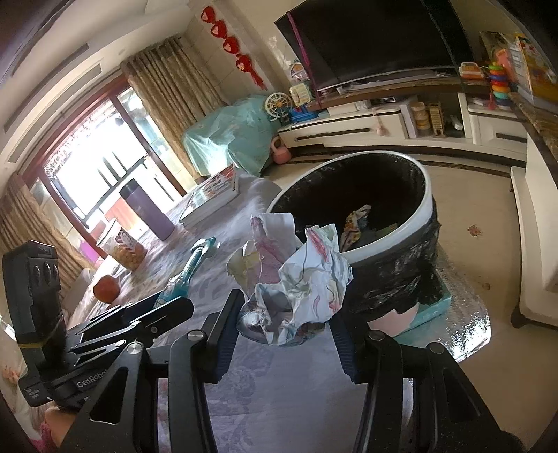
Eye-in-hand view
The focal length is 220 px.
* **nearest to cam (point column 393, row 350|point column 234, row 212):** Point column 393, row 350
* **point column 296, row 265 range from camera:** 10 cm
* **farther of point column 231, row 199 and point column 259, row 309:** Point column 231, row 199
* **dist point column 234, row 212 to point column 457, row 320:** 45 cm
